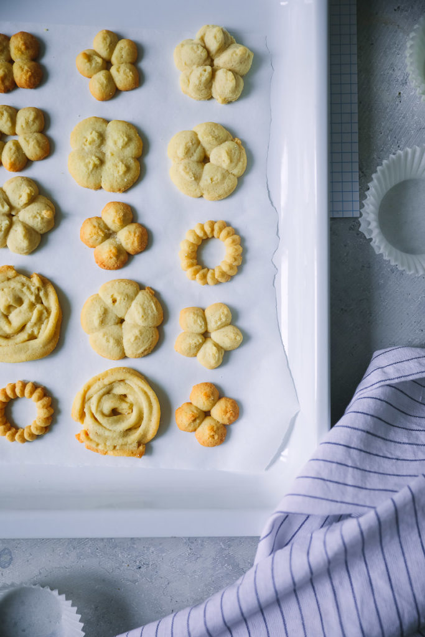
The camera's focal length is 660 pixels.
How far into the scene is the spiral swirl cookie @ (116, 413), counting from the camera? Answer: Approximately 43.5 centimeters.
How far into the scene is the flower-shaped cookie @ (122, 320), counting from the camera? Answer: Approximately 43.4 centimeters.
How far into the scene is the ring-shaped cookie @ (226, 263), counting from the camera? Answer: Approximately 43.0 centimeters.
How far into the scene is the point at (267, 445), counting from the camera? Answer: Approximately 43.4 centimeters.
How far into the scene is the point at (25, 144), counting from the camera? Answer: Approximately 42.6 centimeters.
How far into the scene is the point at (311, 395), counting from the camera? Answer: Approximately 41.6 centimeters.
